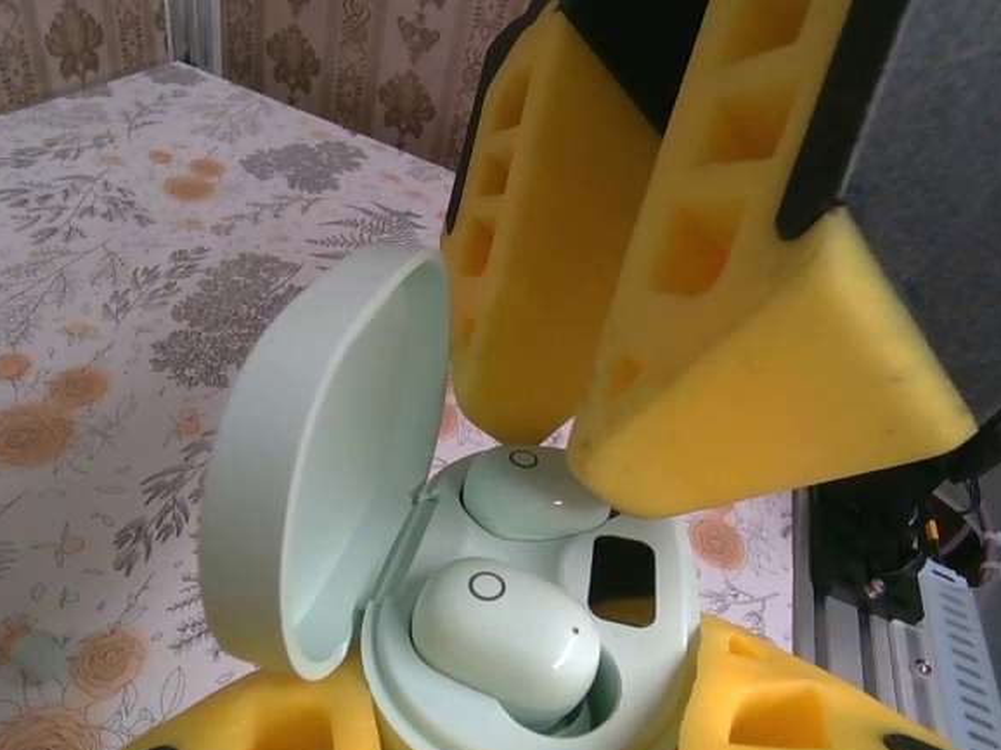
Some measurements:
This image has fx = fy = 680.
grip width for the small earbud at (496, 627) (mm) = 14
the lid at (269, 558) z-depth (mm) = 55
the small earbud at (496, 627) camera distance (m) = 0.071
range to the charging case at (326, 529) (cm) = 7.7
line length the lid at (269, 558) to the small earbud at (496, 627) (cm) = 2.6
